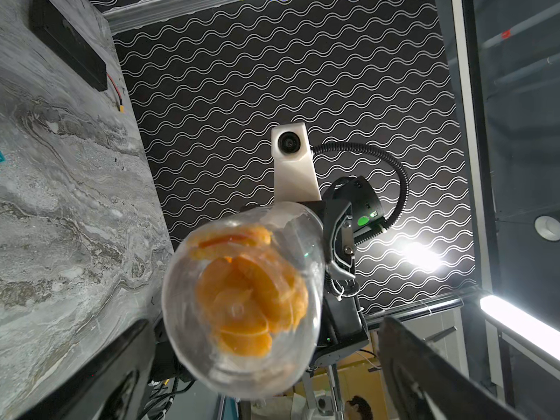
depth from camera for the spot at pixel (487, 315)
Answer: 71.9 cm
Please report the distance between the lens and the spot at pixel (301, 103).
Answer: 69.2 cm
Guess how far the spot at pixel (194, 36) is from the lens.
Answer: 64.8 cm
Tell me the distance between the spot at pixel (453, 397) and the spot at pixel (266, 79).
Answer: 74.0 cm
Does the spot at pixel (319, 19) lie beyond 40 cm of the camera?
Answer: yes
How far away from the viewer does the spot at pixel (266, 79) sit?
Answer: 67.7 cm
